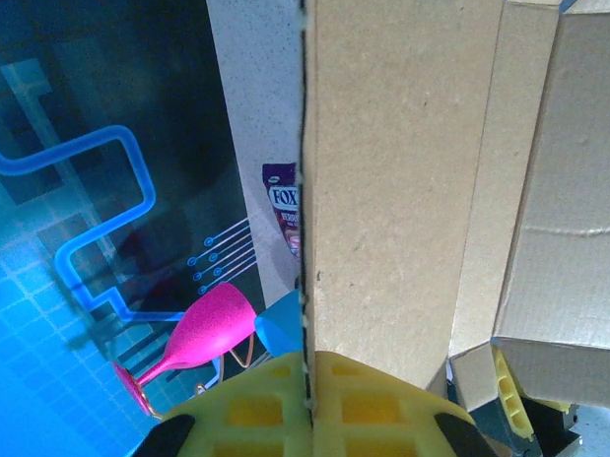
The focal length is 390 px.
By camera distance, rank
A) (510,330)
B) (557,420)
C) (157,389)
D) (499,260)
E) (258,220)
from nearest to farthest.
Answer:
(499,260) → (510,330) → (557,420) → (258,220) → (157,389)

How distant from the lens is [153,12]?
17.34 inches

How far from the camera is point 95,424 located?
25.37 inches

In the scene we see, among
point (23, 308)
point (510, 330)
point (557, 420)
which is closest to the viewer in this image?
point (510, 330)

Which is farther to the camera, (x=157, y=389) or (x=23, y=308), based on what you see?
(x=157, y=389)

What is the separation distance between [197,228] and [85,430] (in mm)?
387

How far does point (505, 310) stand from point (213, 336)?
35.8cm

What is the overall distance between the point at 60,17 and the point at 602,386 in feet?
1.78

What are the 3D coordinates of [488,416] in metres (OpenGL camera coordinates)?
(0.122, -0.125, -0.253)

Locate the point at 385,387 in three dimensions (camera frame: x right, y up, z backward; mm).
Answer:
(15, -30, -72)

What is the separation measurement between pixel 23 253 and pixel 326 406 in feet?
1.67

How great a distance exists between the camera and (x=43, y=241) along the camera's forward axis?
462 mm

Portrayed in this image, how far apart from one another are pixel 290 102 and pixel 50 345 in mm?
458

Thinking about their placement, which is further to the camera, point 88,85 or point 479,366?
point 88,85

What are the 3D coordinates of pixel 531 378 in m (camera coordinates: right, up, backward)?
(0.148, -0.098, -0.247)

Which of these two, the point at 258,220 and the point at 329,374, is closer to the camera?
the point at 329,374

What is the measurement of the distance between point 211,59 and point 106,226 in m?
0.26

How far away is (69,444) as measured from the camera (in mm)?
621

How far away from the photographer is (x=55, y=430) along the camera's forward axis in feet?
1.94

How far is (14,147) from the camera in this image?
0.40 meters

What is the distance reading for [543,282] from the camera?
224 mm

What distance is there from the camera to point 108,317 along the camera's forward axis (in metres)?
0.57

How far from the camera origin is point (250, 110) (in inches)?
20.86
